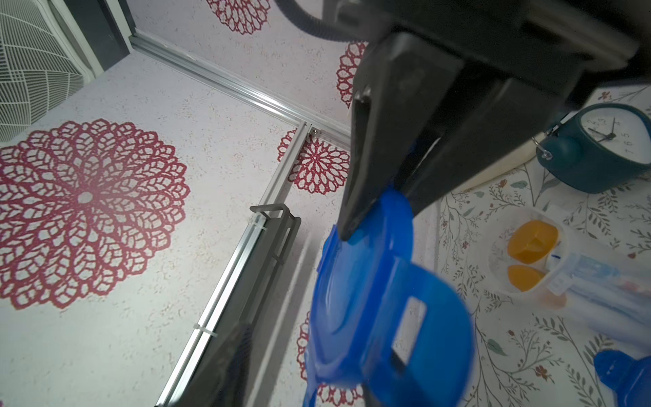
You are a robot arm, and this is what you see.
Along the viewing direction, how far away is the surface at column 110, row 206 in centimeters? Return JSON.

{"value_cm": 45.5}

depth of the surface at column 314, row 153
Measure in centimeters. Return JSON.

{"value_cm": 63.1}

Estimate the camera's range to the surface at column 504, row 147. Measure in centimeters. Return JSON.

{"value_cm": 6.2}

